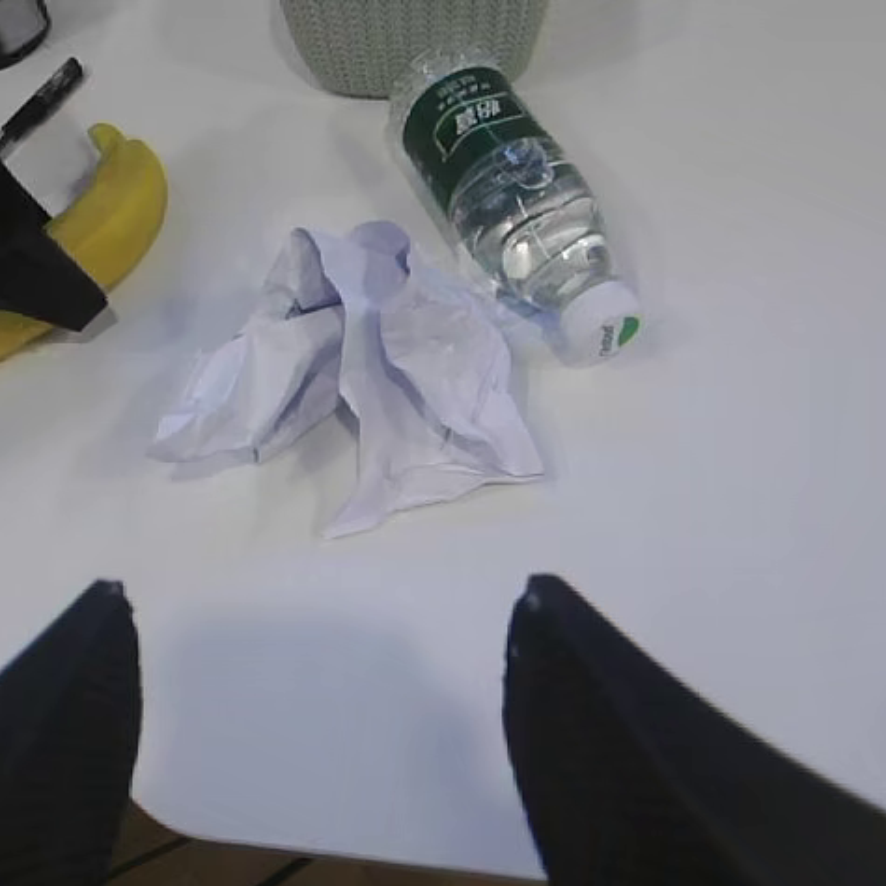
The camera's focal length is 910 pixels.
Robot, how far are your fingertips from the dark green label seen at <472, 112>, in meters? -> Approximately 0.345 m
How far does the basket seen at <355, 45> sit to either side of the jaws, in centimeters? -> Right 2.9 cm
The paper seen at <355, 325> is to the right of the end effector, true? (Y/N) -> Y
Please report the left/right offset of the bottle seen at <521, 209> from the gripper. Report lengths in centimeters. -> Right 9.5 cm
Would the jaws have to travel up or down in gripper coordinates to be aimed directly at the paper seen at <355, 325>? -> Down
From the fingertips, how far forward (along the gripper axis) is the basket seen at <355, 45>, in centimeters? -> Approximately 41.2 cm
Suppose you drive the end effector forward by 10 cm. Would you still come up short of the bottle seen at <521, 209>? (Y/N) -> Y
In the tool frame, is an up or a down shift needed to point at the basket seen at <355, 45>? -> Up
